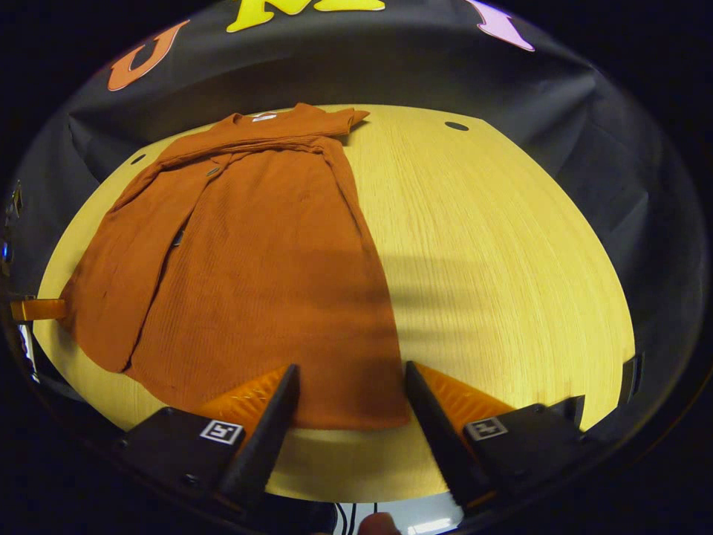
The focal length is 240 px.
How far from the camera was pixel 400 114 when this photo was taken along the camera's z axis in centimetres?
43.4

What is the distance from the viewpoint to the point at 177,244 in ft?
0.61

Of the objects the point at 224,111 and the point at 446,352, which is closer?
the point at 446,352

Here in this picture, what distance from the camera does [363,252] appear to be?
18.7cm

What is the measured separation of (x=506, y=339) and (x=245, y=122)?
2.046 feet

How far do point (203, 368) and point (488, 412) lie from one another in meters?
0.17

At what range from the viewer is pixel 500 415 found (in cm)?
6.5

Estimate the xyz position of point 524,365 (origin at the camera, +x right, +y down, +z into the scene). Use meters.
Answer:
(0.130, 0.084, 0.134)

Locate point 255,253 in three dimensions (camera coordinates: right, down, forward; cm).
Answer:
(-8.3, -1.3, 18.5)

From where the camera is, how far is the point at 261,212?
8.45 inches

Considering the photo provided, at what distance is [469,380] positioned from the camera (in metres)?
0.13

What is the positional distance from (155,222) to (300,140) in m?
0.23

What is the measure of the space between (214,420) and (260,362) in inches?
2.86

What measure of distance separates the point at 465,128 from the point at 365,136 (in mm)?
272

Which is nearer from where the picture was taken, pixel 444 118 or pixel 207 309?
pixel 207 309

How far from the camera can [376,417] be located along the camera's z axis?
0.12 m

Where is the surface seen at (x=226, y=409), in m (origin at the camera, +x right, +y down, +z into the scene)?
(-0.061, 0.075, 0.080)

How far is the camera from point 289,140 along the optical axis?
280 millimetres

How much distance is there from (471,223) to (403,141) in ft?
0.70

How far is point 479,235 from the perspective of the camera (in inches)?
8.27

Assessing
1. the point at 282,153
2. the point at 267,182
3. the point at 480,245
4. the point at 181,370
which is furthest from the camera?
the point at 282,153

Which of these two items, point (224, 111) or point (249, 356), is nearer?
point (249, 356)

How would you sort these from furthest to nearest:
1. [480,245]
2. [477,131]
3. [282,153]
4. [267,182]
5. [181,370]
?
[477,131]
[282,153]
[267,182]
[480,245]
[181,370]
